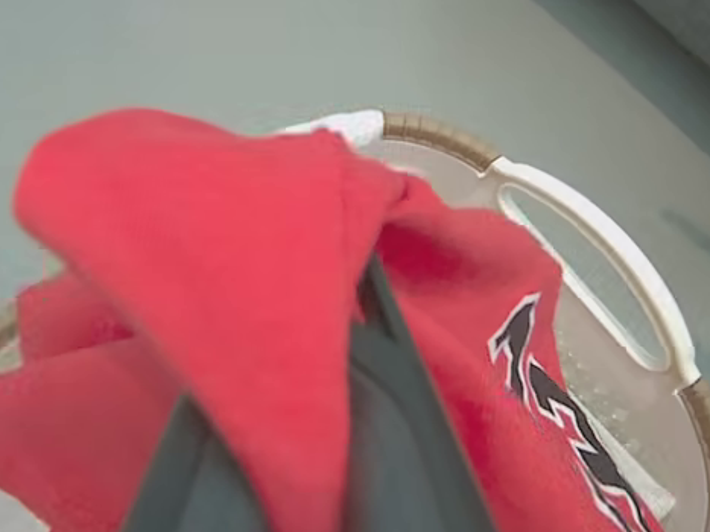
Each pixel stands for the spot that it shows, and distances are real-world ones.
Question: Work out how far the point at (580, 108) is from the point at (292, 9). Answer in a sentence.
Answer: A string stretched from the point at (580, 108) to the point at (292, 9) would measure 215 mm.

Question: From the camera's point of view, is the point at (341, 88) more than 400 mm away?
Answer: yep

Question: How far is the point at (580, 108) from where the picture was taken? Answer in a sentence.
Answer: The image puts the point at (580, 108) at a depth of 521 mm.

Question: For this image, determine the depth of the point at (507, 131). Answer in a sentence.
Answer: Measured from the camera, the point at (507, 131) is 506 mm away.

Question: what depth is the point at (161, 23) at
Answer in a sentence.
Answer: Seen from the camera, the point at (161, 23) lies at a depth of 496 mm.

